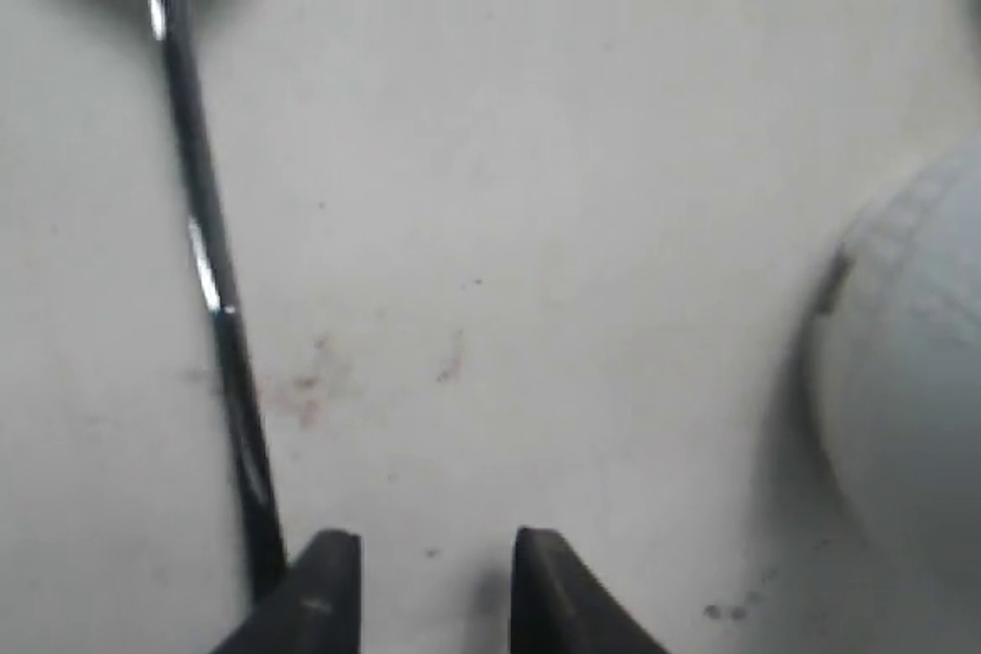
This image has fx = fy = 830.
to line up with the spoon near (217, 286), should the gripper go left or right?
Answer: Left.
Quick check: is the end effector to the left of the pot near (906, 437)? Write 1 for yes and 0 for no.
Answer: 1
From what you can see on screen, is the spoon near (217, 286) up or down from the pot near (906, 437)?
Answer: Up.
